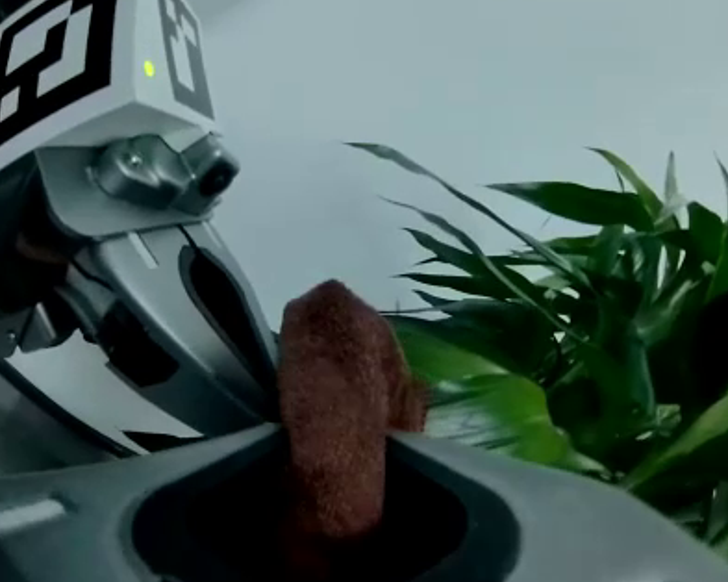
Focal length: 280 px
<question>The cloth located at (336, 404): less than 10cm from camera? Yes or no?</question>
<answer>yes</answer>
